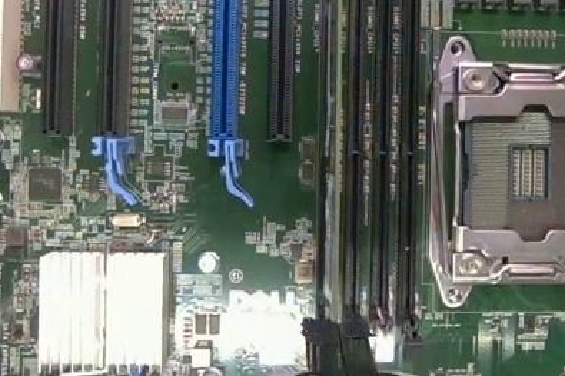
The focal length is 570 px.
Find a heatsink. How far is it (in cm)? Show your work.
Location: (105, 310)
Opposite edges: (39, 313), (165, 313)
Apparent size = 165 - 39 = 126 px
Physical size ≈ 4.4 cm
Distance from the camera = focal length × physical size / apparent size = 570 × 4.4 / 126 = 19.9 cm
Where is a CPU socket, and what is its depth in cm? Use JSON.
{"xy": [527, 167], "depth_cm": 21.6}
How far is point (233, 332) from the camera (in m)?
0.211
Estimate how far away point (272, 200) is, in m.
0.213
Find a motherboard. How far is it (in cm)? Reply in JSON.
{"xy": [185, 86], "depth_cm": 21.3}
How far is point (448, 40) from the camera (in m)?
0.216
